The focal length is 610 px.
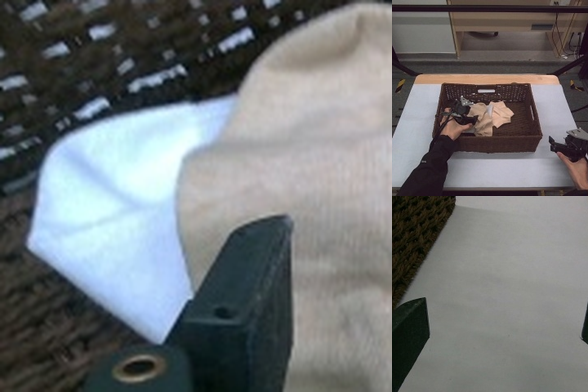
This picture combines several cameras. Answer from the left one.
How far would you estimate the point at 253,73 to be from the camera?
0.176 meters

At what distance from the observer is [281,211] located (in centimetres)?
12.5

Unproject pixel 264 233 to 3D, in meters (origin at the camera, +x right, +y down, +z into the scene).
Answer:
(0.011, 0.006, 0.097)

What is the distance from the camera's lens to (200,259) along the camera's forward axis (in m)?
0.129

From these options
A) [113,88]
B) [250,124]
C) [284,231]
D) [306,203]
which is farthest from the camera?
[113,88]

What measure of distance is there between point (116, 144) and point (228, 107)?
3.4 cm

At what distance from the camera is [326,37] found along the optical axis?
16.6cm

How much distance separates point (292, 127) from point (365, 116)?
0.063 feet

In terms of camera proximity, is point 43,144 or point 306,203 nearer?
point 306,203

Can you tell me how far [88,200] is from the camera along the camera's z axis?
0.173 m

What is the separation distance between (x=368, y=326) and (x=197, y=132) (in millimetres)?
90

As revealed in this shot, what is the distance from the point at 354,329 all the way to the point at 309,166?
0.035 m

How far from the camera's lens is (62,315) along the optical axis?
17.9 cm

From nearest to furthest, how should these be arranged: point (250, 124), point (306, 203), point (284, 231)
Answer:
point (284, 231)
point (306, 203)
point (250, 124)

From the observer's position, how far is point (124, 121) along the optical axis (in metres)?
0.189

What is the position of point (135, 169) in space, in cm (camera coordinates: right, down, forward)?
(-1.6, -0.7, 18.3)

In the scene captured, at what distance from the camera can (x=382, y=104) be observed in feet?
0.497

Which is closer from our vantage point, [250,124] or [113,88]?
[250,124]

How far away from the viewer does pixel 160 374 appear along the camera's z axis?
0.070 meters

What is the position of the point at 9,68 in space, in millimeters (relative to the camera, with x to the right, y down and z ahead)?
(-47, -33, 179)

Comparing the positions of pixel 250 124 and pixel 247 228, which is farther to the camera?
pixel 250 124

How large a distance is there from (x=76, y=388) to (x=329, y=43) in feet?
0.373
